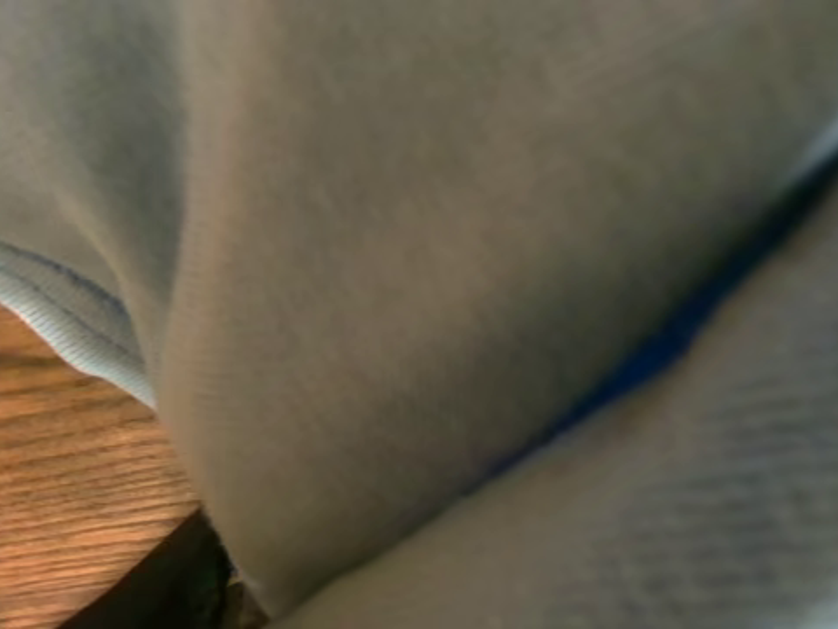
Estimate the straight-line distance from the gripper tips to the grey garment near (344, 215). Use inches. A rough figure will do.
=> Approximately 2 inches
